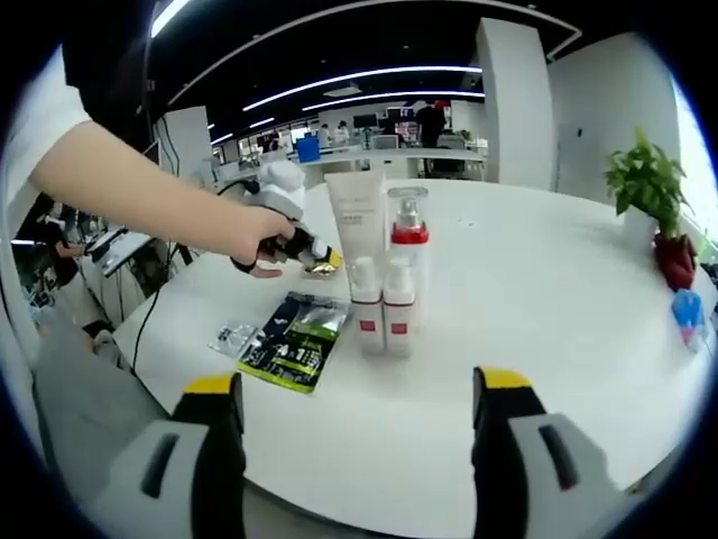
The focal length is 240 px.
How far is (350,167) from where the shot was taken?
3.341m

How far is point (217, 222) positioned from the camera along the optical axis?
197 mm

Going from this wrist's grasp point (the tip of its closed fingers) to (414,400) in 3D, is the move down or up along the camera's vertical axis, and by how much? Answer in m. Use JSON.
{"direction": "down", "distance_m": 0.072}

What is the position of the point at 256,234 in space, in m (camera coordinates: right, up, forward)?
(-0.108, 0.036, 0.234)

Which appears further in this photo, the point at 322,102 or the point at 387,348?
the point at 322,102

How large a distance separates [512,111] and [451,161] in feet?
3.571

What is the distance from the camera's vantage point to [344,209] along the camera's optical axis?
0.729ft

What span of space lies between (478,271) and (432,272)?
0.082 m

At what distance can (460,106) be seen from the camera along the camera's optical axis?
4.271m

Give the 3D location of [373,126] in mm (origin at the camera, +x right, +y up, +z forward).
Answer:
(353, 3187, 4618)

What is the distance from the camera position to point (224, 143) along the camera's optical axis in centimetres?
460.5

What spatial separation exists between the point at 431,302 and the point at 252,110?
19.697ft

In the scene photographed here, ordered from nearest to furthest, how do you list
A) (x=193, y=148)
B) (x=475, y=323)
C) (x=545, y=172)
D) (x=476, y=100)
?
1. (x=475, y=323)
2. (x=545, y=172)
3. (x=193, y=148)
4. (x=476, y=100)

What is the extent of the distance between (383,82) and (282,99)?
2.381 meters

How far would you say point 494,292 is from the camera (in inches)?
12.15

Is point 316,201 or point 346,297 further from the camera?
point 316,201

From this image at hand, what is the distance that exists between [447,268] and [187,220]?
0.372m

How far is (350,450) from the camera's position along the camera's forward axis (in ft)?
0.520

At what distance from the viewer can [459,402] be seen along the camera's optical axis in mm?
183

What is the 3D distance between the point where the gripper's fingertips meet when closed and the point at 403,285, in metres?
0.086

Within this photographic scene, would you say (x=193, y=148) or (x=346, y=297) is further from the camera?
(x=193, y=148)

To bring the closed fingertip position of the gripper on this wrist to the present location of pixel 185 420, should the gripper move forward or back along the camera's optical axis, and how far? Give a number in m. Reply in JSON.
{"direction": "back", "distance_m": 0.073}

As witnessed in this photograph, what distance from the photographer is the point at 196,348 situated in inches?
10.85

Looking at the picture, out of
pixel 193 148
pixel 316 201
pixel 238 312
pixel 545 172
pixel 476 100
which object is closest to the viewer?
pixel 238 312

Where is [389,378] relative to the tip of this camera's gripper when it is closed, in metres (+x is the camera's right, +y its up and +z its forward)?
(0.022, -0.059, 0.094)

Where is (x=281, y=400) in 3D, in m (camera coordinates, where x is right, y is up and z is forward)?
(-0.080, -0.138, 0.209)

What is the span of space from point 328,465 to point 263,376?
128 mm
